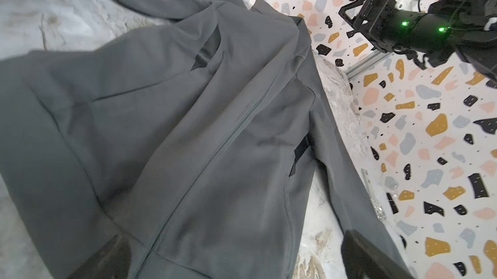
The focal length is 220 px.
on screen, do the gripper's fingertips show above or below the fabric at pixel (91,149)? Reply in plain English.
In the camera image, the gripper's fingertips are below the fabric at pixel (91,149).

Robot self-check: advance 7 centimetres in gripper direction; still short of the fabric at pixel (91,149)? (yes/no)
yes

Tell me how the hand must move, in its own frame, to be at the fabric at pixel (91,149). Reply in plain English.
The gripper should go 13.3 centimetres left, 2.4 centimetres down and 11.3 centimetres forward.

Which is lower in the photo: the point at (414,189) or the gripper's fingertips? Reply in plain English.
In the photo, the gripper's fingertips appear lower than the point at (414,189).

